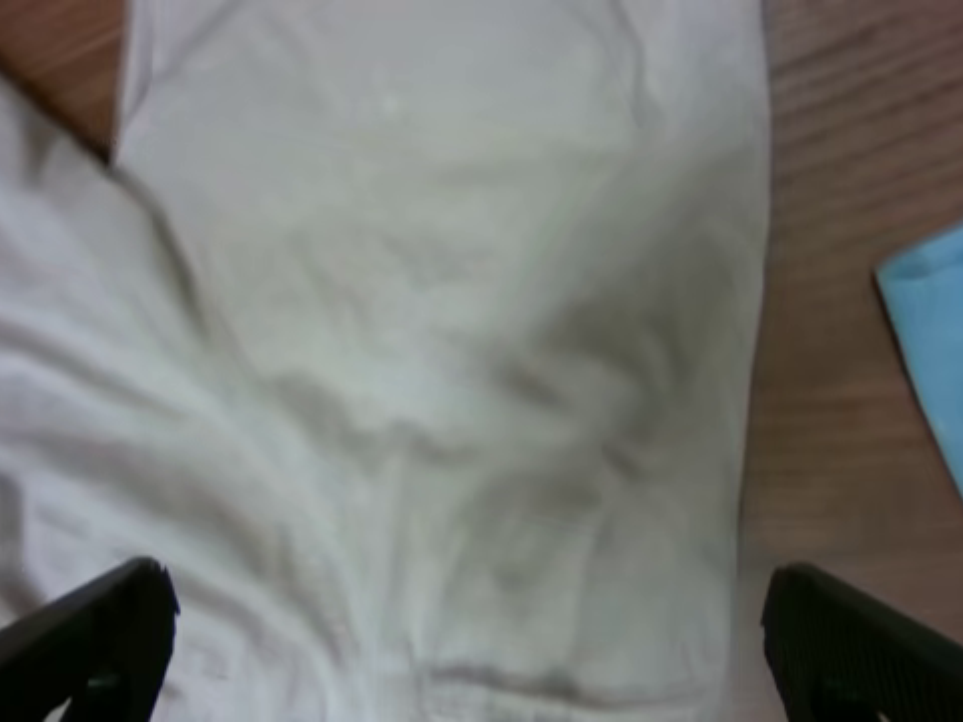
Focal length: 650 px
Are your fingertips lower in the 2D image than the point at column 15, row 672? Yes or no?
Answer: no
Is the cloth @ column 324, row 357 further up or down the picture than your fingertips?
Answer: up
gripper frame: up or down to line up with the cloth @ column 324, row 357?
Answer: down
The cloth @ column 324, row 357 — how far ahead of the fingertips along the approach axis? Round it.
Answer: around 0.21 m
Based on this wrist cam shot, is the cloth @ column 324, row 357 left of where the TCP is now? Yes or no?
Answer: yes
